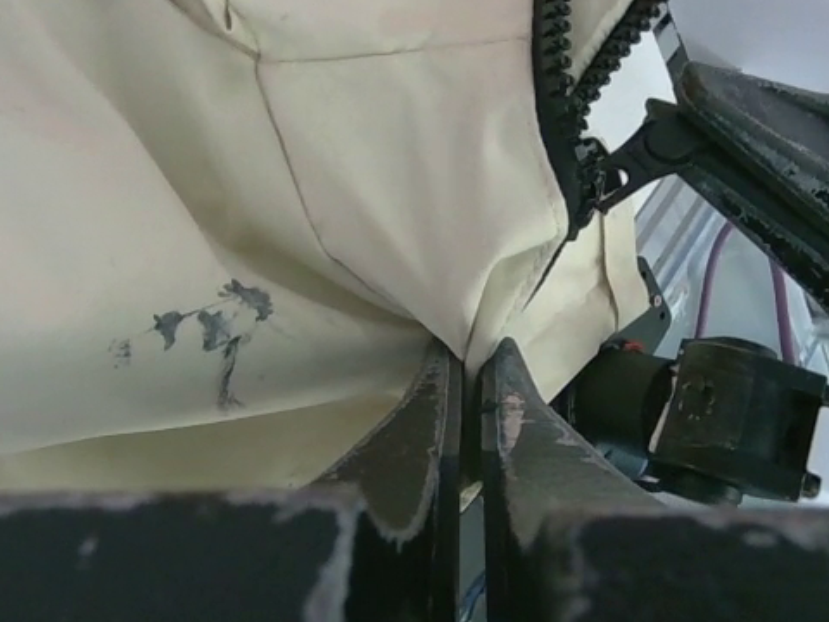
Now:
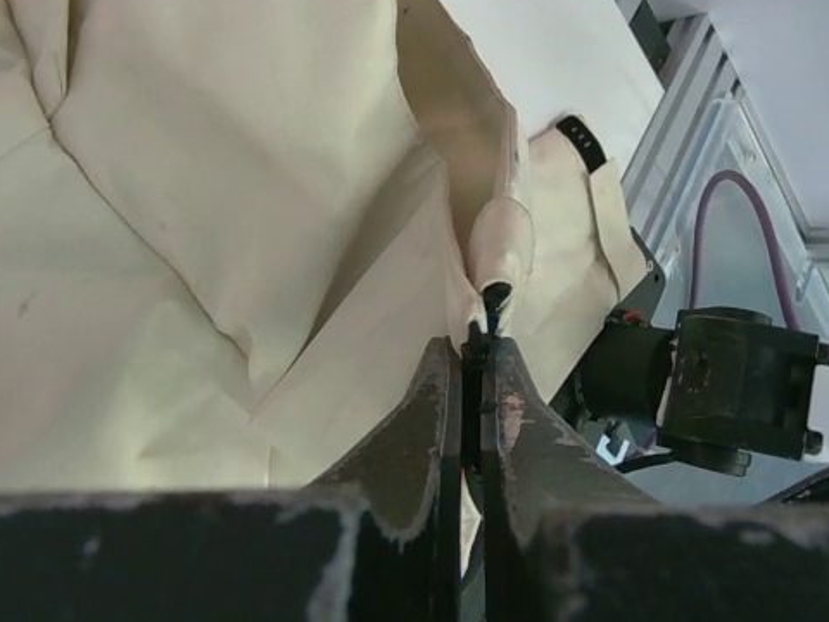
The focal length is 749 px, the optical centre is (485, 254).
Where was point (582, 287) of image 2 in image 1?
[584, 307]
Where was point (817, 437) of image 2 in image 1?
[815, 481]
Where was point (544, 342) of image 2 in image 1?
[541, 355]
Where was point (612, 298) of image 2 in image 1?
[610, 325]
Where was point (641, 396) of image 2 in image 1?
[635, 423]
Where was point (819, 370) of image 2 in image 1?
[823, 413]
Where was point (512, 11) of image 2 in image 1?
hidden
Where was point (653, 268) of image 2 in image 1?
[659, 305]
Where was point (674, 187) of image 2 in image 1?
[690, 231]
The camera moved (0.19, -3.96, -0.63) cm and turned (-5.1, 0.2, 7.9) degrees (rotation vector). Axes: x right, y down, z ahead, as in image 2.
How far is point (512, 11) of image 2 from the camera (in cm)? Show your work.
Same point in image 1: hidden, so can't triangulate
Estimated depth: about 44.3 cm
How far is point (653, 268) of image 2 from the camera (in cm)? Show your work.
Same point in image 1: (659, 305)
Lens distortion: small
Without the rotation = (659, 305) rotated by (5.1, -0.2, -7.9) degrees = (657, 214)
Parallax in y = 214 - 268 = -54 px
Pixels from centre = 214 - 254 = -40 px
Depth = (focal length * move down - pixels from centre * move ahead) / parallax = (749 * (-3.96) - (-40) * (-0.63)) / (-54) = (-2966.04 - 25.2) / (-54) = -2991.24 / (-54) = 55.4 cm
